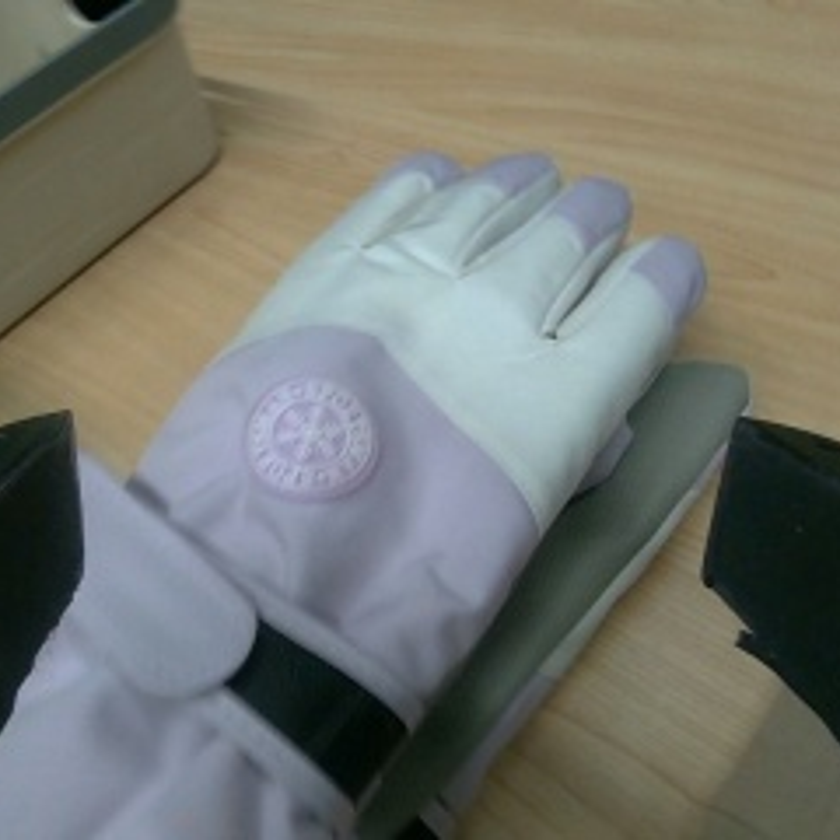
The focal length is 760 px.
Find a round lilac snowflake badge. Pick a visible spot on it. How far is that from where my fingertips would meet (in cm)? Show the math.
Where the fingertips would meet: at (377, 463), depth ≈ 11.2 cm
Round lilac snowflake badge: at (309, 428), depth ≈ 16.3 cm
Forward = object depth − fingertip depth = 16.3 − 11.2 = 5.1 cm
Right of the fingertips ≈ -1.0 cm
Down from the fingertips ≈ -0.4 cm
Distance = √(forward² + right² + down²) = √(5.1² + (-1.0)² + (-0.4)²) = 5.2 cm
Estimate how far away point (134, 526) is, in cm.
15.5
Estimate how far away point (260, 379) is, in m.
0.17
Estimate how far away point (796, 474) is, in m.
0.08
